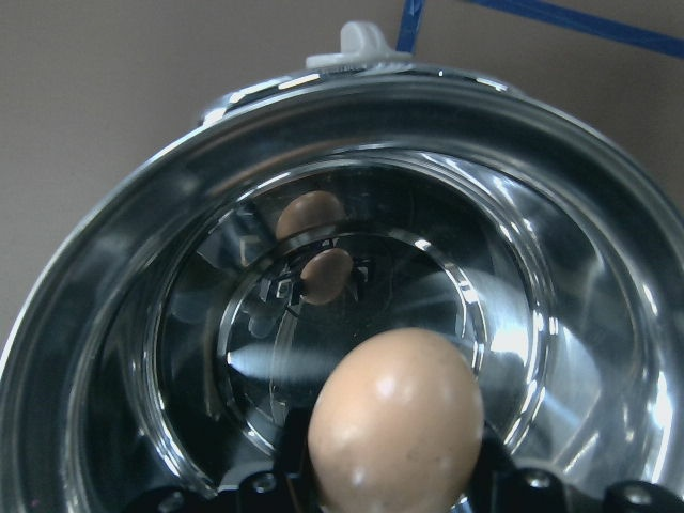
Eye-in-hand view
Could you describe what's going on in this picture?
A tan egg is at the dark gripper at the bottom of the view, above a shiny metal container. The container's polished inside shows reflections, including egg-like ones. It sits on a brownish surface marked with blue lines.
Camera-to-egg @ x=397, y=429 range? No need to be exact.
approximately 12 cm
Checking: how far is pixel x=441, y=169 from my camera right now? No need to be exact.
approximately 21 cm
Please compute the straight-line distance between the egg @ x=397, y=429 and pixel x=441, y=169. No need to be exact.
approximately 13 cm
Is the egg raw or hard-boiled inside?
I can't tell from the photo whether the egg is raw or boiled.
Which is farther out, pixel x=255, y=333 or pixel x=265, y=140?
pixel x=255, y=333
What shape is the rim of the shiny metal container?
Round, like a circle
